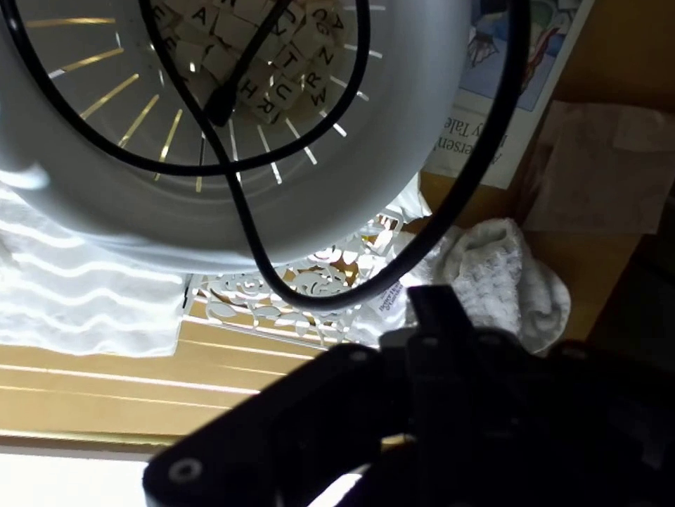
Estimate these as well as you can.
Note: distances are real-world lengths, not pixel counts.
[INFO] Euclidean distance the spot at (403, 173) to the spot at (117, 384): 37.4 centimetres
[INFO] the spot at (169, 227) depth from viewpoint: 30.9 centimetres
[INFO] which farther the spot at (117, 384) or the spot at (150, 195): the spot at (117, 384)
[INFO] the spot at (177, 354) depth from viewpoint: 51.0 centimetres
